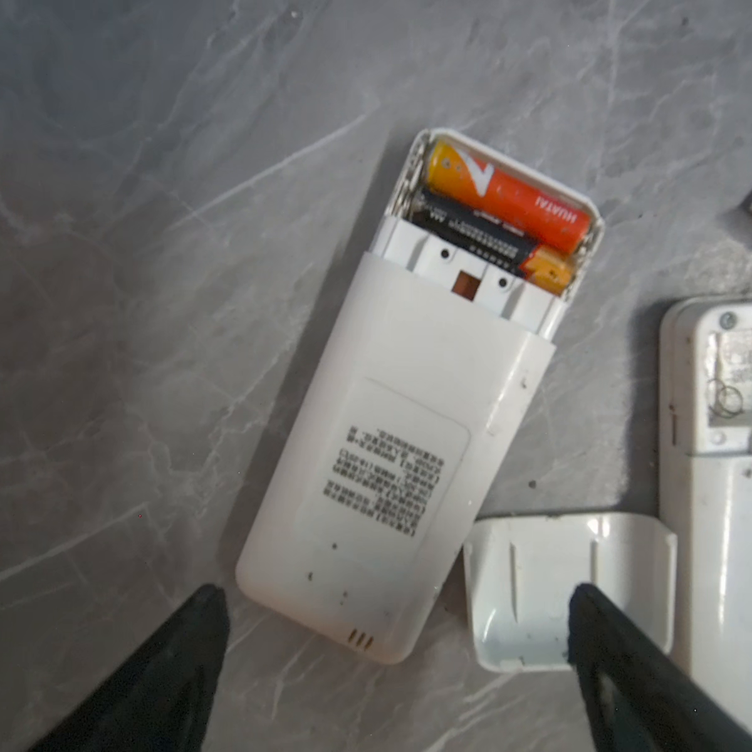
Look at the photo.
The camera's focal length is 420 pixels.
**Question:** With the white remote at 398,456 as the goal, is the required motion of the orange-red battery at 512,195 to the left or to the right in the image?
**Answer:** left

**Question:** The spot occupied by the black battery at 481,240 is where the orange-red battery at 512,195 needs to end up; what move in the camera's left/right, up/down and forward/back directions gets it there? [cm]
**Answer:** left: 0.7, down: 1.0 and forward: 0.2

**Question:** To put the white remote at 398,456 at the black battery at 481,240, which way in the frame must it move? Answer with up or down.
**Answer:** up

